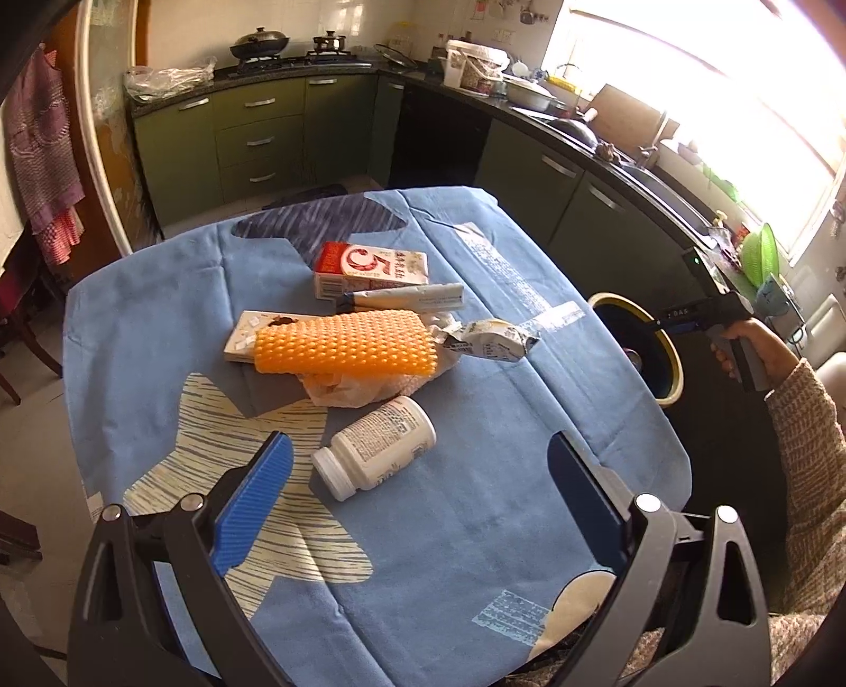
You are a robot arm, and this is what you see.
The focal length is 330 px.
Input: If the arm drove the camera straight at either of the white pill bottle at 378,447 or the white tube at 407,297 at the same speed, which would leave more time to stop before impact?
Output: The white tube.
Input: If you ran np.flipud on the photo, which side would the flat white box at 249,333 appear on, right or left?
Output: Left.
